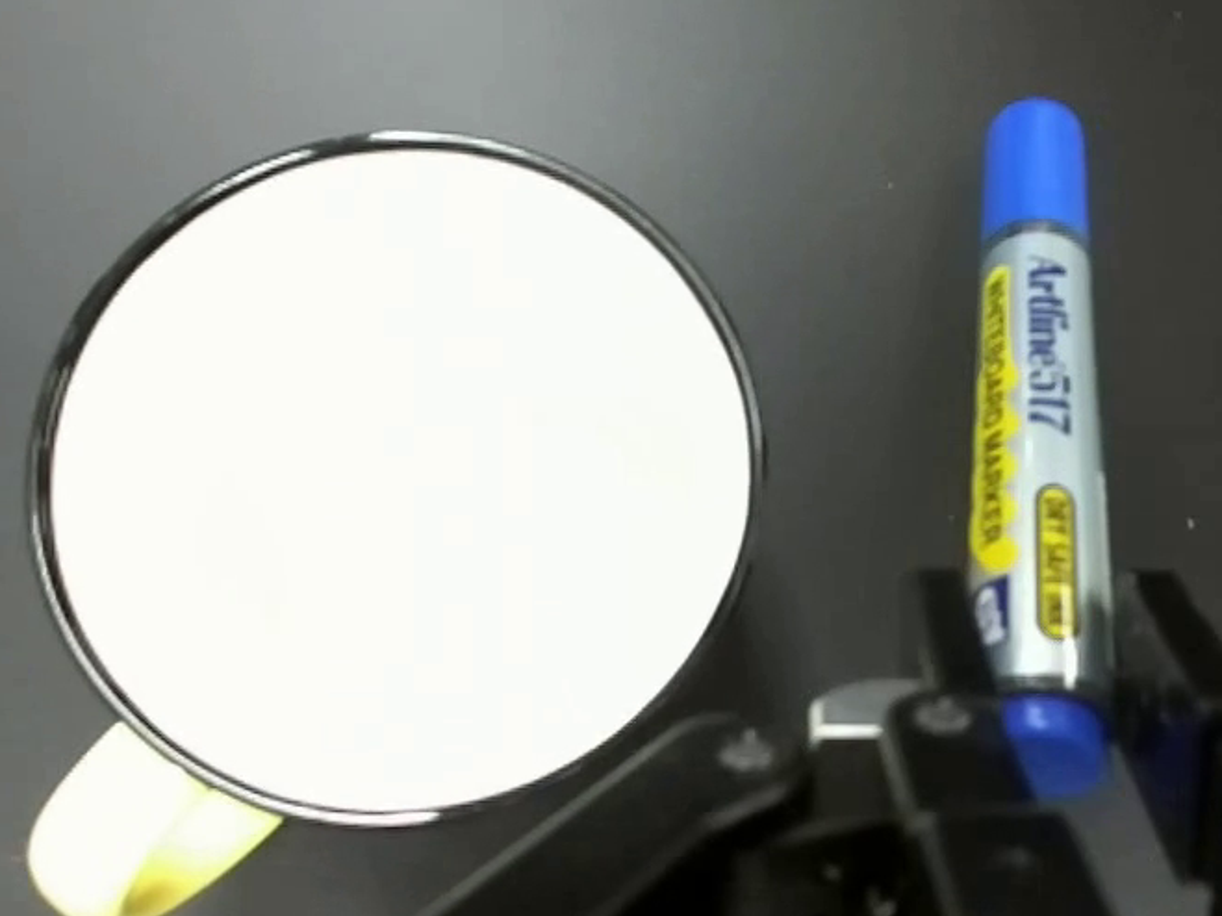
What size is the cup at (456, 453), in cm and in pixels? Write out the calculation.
True size ≈ 9.1 cm
Edges: (47, 594), (740, 356)
Apparent size = √((740 − 47)² + (594 − 356)²) = 733 px
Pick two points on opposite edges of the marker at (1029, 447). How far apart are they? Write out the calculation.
True size ≈ 1.8 cm
Edges: (974, 447), (1100, 447)
Apparent size = 1100 − 974 = 126 px
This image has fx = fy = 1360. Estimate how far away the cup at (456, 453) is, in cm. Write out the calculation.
Depth = focal length × true size / apparent size = 1360 × 9.1 / 733 = 16.9 cm
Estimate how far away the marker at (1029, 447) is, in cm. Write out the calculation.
Depth = focal length × true size / apparent size = 1360 × 1.8 / 126 = 19.4 cm
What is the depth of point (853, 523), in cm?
27.3
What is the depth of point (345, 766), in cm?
16.4
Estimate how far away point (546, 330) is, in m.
0.180
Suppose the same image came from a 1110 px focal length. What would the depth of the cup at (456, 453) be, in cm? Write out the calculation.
Depth = focal length × true size / apparent size = 1110 × 9.1 / 733 = 13.8 cm
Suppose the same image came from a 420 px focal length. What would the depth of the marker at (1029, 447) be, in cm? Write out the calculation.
Depth = focal length × true size / apparent size = 420 × 1.8 / 126 = 6.0 cm
